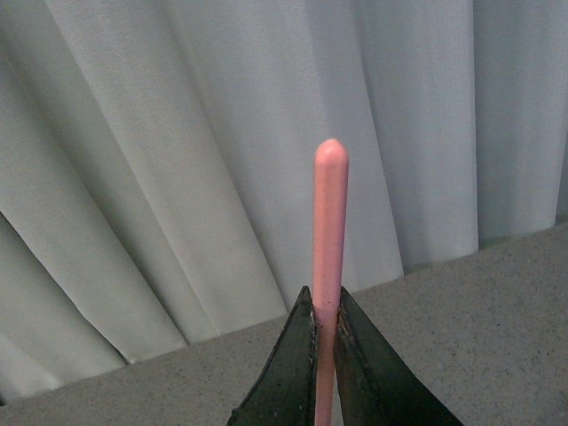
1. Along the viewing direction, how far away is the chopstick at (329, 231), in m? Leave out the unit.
0.080
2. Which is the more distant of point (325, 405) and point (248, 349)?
point (248, 349)
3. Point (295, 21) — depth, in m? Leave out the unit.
0.301
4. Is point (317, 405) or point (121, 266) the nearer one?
point (317, 405)
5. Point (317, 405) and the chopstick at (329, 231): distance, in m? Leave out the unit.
0.053
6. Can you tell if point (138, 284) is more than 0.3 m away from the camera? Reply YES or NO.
YES
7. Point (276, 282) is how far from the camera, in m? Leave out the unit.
0.481
